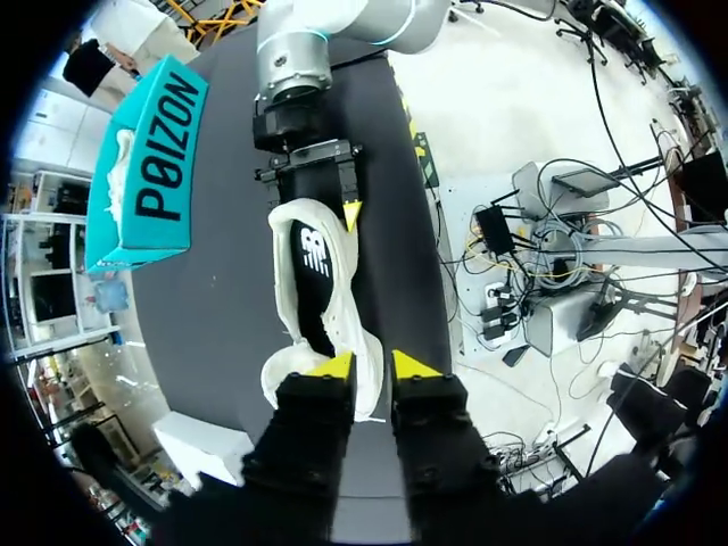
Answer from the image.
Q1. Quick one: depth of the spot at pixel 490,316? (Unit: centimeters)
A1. I'd say 89.2 centimeters.

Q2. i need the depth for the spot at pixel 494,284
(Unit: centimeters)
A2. 90.7 centimeters or so.

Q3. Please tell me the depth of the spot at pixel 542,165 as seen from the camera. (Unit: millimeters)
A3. Roughly 661 millimeters from the viewpoint.

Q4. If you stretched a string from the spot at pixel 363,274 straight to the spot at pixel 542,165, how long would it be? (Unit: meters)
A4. Roughly 0.834 meters in a straight line.

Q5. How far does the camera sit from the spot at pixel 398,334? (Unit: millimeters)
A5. About 315 millimeters from the camera.

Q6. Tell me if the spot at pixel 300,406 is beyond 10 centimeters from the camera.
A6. no

